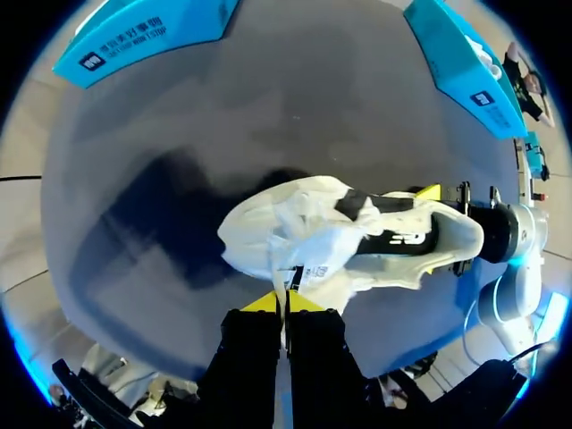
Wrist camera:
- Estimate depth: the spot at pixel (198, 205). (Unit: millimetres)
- Close to 215 mm.
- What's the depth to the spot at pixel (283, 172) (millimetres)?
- Its depth is about 218 mm.
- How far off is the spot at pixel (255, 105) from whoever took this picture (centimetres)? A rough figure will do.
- The camera is 20 cm from the spot at pixel (255, 105).
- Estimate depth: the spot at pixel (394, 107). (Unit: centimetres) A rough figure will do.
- Looks like 22 cm.
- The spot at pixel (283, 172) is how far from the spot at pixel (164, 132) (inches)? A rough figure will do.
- Roughly 7 in.
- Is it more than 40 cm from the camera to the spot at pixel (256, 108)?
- No.
